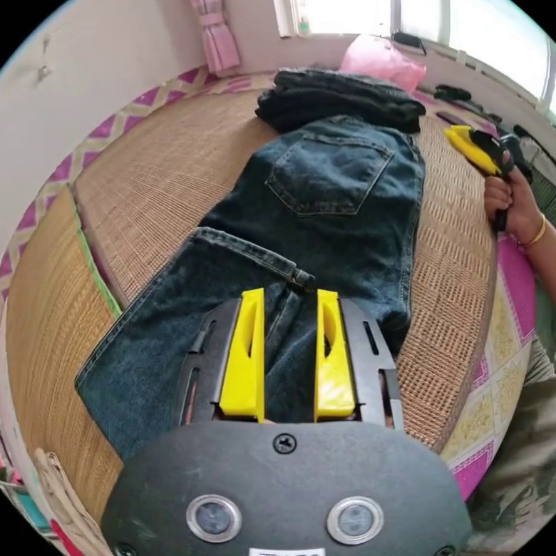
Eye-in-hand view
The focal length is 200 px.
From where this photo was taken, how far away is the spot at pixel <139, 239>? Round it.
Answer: approx. 0.35 metres
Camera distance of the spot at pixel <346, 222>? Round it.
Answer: approx. 0.25 metres
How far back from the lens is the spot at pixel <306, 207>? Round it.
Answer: approx. 0.27 metres
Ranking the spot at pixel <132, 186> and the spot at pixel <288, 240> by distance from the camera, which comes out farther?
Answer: the spot at pixel <132, 186>
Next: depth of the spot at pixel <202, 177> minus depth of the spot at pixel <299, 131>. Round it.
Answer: approx. 0.07 metres
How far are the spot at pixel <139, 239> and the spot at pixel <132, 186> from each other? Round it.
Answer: approx. 0.28 metres
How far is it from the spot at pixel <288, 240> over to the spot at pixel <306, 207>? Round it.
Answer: approx. 0.05 metres
